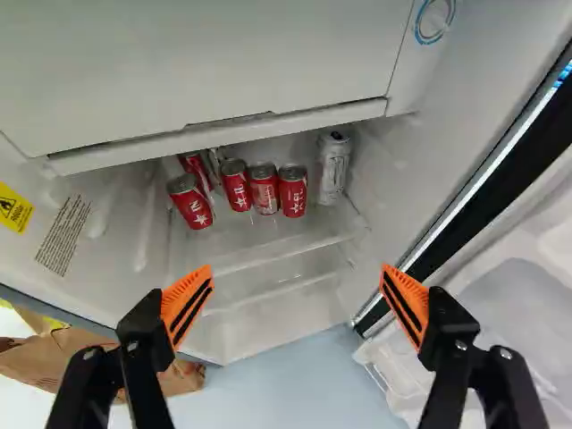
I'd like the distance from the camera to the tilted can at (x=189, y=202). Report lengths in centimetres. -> 38.3 centimetres.
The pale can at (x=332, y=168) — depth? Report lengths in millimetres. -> 398 millimetres.
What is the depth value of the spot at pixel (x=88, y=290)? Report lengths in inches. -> 8.2 inches.
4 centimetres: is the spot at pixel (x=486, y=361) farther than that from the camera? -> Yes.
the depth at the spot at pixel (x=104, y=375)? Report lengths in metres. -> 0.100 metres.
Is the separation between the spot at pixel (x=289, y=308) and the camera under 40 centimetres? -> No.
